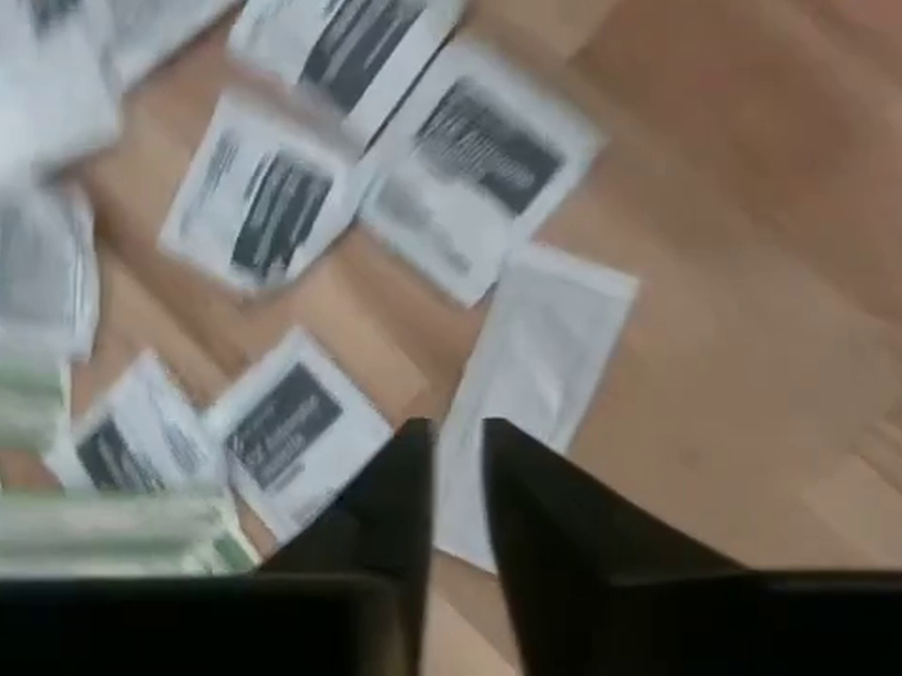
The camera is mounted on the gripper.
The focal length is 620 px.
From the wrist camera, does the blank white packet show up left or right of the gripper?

Right.

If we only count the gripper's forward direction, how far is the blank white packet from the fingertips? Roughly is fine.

6 centimeters.

